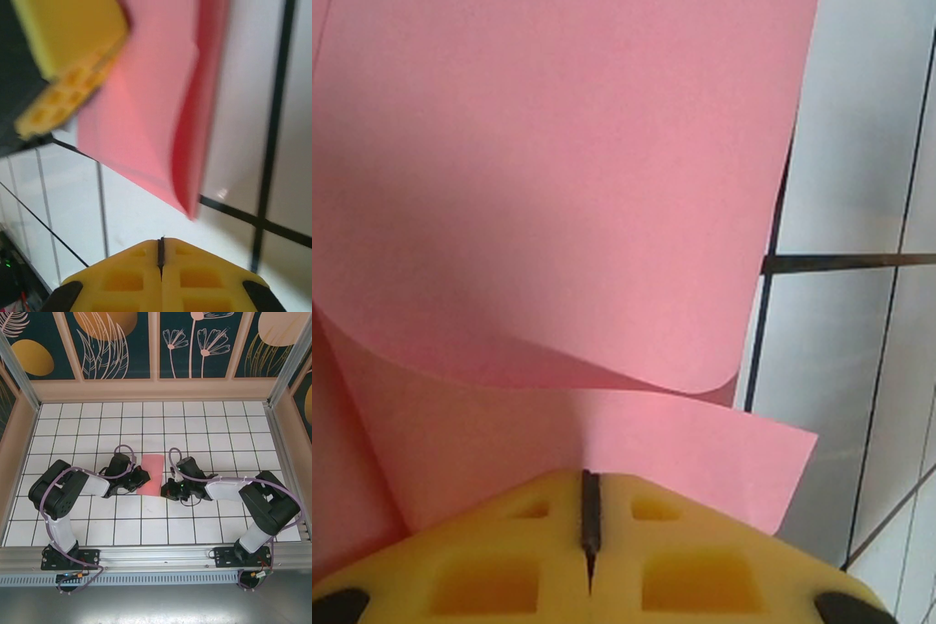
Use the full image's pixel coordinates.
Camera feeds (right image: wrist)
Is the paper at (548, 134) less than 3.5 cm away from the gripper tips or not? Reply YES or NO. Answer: NO
